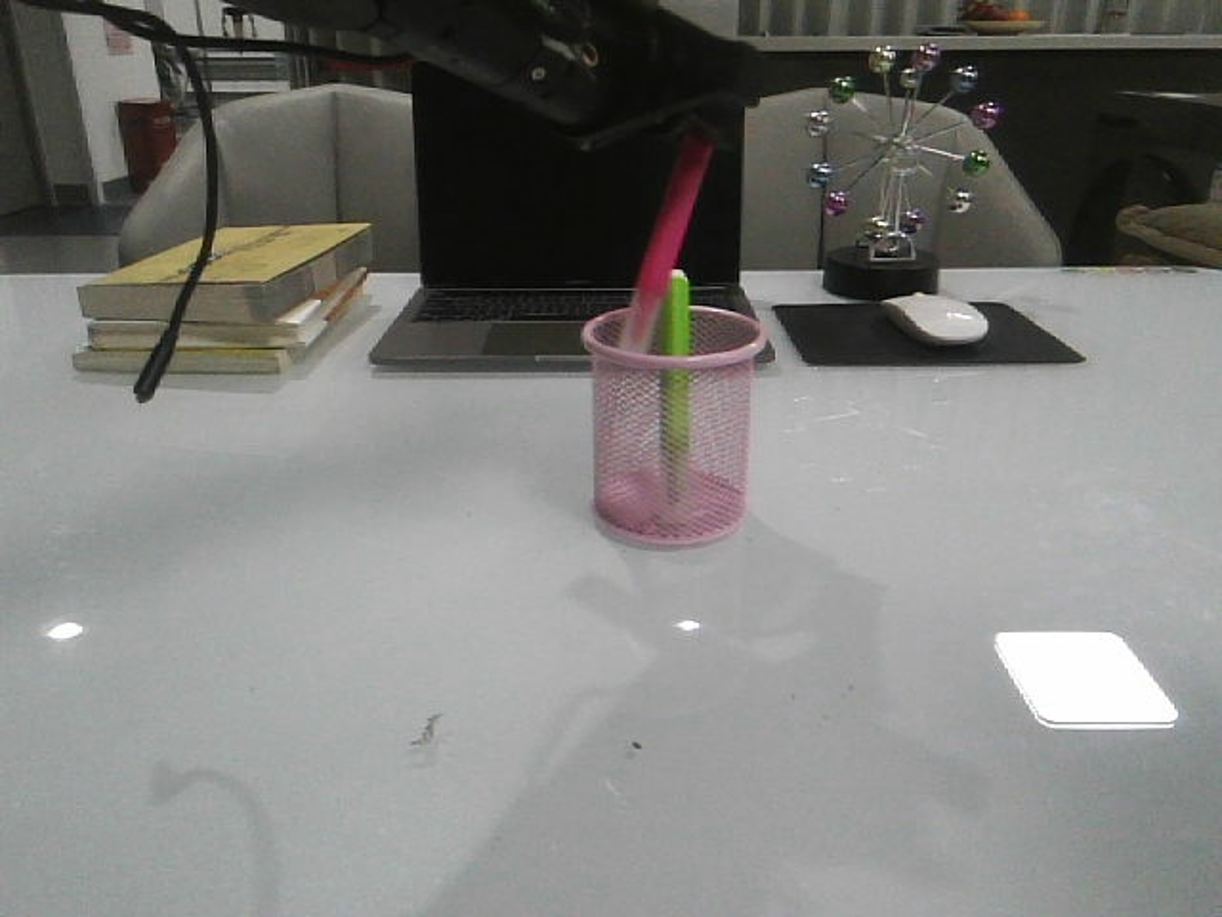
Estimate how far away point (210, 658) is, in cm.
38.7
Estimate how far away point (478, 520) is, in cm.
49.7
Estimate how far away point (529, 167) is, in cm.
86.1
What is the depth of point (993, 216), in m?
1.04
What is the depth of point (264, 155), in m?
1.21
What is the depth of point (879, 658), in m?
0.39
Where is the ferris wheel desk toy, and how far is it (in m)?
(865, 169), 1.120 m
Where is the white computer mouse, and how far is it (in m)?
(944, 319), 0.731 m
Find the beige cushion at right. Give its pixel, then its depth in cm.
(1194, 230), 156.2 cm
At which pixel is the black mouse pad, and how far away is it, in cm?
(905, 329), 74.1 cm
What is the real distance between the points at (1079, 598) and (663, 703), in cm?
20.2
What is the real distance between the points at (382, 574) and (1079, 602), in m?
0.32
